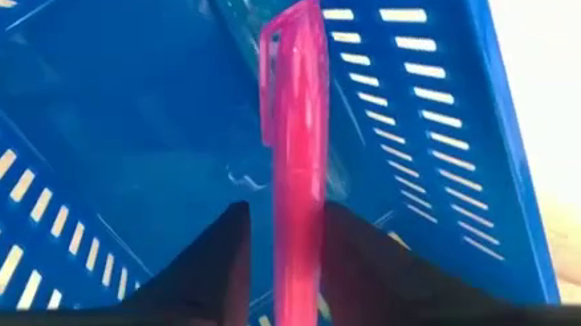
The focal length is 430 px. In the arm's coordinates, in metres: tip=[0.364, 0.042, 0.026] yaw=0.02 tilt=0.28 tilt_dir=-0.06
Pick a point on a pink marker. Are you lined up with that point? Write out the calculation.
Pink marker: pixel (297, 171)
Going straight down, the gripper lands at: (286, 220)
Error right in the image ~ -0.001 m
Error up in the image ~ 0.017 m
Image right, in the arm's axes = (cos(yaw), sin(yaw)) = (cos(0.02), sin(0.02)) = (1.000, 0.020)
Image up, in the arm's axes = (-sin(yaw), cos(yaw)) = (-0.020, 1.000)
Move = error right * image right + error up * image up = -0.001 * (1.000, 0.020) + 0.017 * (-0.020, 1.000) = (-0.001, 0.017) m
Target = tip + move = (0.364, 0.042) + (-0.001, 0.017) = (0.363, 0.059) m
Length of the move = sqrt((-0.001)**2 + 0.017**2) = 0.017 m
Lined up (within 0.02 m)? 0.017 < 0.02, so yes
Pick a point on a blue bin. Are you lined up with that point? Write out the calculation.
Blue bin: pixel (90, 105)
Going straight down, the gripper lands at: (286, 220)
Error right in the image ~ -0.046 m
Error up in the image ~ 0.023 m
Image right, in the arm's axes = (cos(yaw), sin(yaw)) = (cos(0.02), sin(0.02)) = (1.000, 0.020)
Image up, in the arm's axes = (-sin(yaw), cos(yaw)) = (-0.020, 1.000)
Move = error right * image right + error up * image up = -0.046 * (1.000, 0.020) + 0.023 * (-0.020, 1.000) = (-0.046, 0.022) m
Target = tip + move = (0.364, 0.042) + (-0.046, 0.022) = (0.318, 0.064) m
Length of the move = sqrt((-0.046)**2 + 0.022**2) = 0.051 m
Lined up (within 0.02 m)? 0.051 >= 0.02, so no
